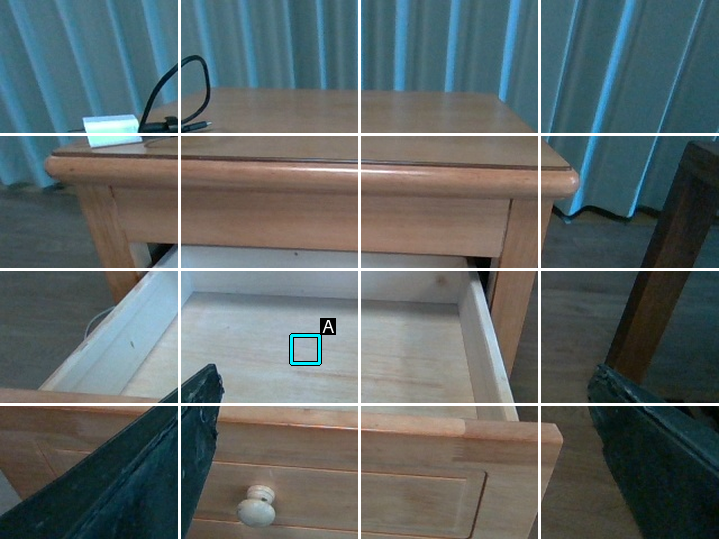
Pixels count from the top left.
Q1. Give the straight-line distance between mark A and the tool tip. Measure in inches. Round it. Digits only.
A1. 15

